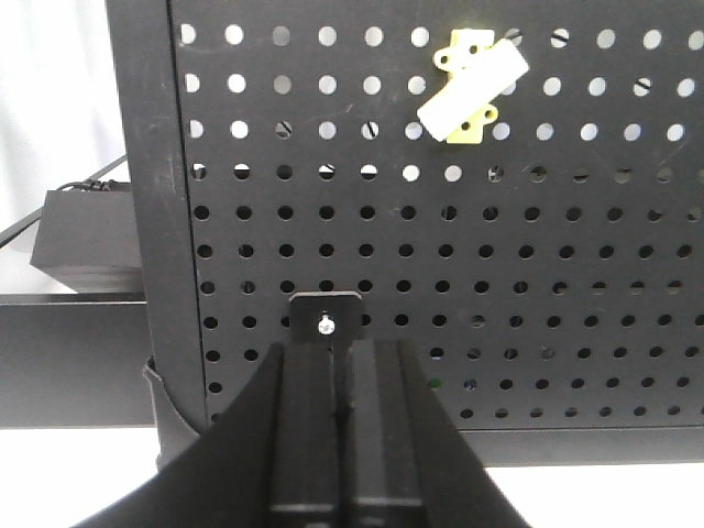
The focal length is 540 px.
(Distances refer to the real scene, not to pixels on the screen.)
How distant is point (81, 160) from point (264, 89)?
0.827 metres

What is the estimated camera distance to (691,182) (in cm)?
20.8

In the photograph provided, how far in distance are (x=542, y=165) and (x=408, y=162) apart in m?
0.050

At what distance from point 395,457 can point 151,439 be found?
0.757 feet

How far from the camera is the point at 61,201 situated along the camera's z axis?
0.269 metres

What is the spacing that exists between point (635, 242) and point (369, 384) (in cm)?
16.3

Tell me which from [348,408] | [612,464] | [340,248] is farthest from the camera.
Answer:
[612,464]

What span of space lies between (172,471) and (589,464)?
242mm

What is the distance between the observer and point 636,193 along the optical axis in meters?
0.208

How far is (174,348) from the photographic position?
22.5 centimetres

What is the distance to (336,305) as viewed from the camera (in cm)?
21.6

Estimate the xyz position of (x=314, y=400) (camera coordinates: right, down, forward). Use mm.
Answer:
(-4, 26, 88)

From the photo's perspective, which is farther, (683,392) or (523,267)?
(683,392)

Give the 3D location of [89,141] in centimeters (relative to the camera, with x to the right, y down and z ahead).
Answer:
(-40.9, -16.2, 89.6)

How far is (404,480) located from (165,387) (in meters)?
0.184

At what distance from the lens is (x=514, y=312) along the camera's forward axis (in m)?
0.221

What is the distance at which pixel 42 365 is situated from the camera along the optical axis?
0.260 metres

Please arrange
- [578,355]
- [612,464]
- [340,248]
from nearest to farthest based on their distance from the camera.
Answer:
[340,248]
[578,355]
[612,464]

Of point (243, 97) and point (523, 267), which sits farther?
point (523, 267)

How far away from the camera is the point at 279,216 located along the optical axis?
0.672 feet

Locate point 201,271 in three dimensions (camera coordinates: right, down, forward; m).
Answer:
(-0.054, 0.012, 0.212)

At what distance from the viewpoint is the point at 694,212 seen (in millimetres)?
213
